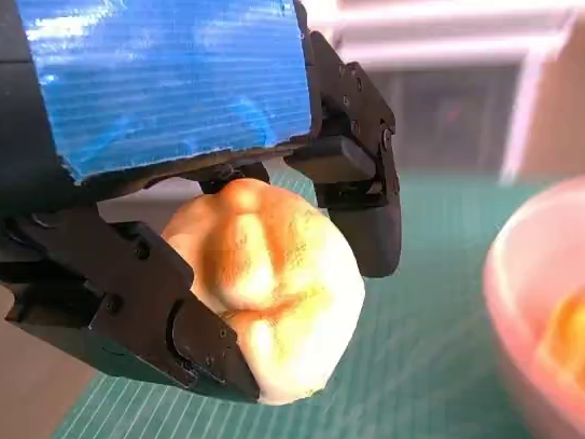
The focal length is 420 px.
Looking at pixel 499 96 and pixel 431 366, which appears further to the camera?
pixel 499 96

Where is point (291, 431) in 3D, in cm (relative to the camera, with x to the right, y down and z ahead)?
(-0.1, 12.7, 25.2)

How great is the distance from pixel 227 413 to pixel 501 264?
186mm

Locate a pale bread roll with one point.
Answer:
[266, 285]

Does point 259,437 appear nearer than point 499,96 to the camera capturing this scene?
Yes

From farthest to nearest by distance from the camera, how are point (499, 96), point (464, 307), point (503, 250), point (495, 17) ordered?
1. point (499, 96)
2. point (495, 17)
3. point (464, 307)
4. point (503, 250)

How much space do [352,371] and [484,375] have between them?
8.4 cm

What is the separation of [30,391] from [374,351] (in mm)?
242

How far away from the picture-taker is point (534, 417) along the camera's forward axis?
19.0 centimetres

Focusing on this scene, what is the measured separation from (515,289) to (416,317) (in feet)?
0.282

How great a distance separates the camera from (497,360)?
27.2 cm

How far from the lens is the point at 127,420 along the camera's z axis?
0.271m

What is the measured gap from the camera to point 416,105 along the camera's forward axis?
1.303 meters

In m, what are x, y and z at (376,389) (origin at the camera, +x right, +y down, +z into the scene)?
(0.054, 0.108, 0.267)

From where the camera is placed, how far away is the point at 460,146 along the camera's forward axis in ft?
4.410

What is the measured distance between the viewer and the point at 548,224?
0.253m

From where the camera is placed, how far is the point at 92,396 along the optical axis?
0.288 metres

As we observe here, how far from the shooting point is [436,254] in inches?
14.25
